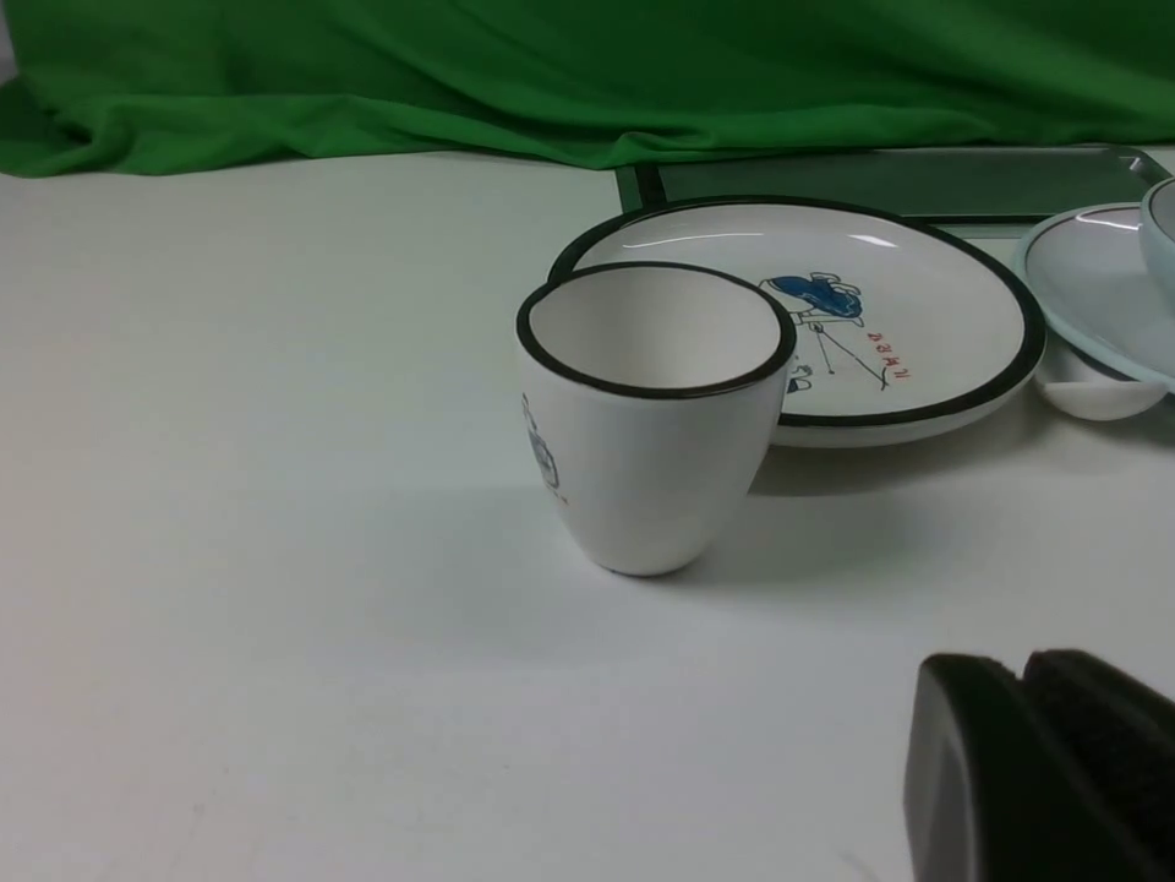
### Please work out how wide the cup at (659,341) is. Round it. Reply in plain English.
To grasp the cup at (659,341), the gripper must open about 0.07 m.

